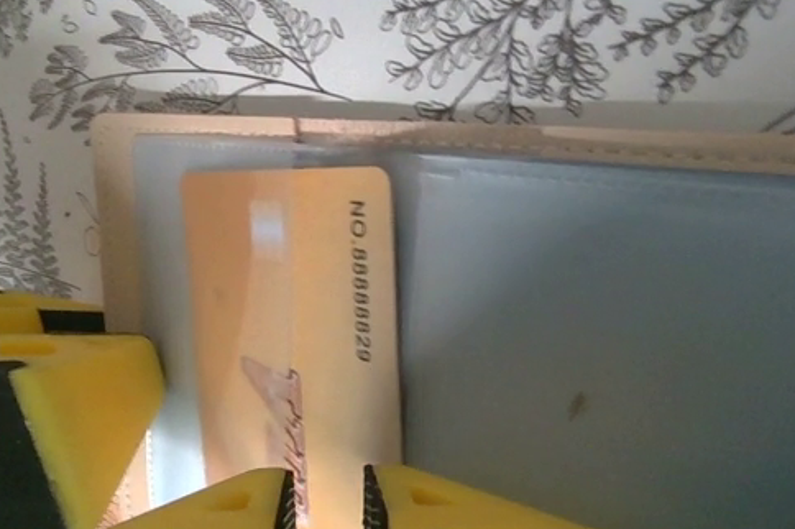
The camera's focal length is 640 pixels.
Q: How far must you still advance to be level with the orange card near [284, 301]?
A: 0.028 m
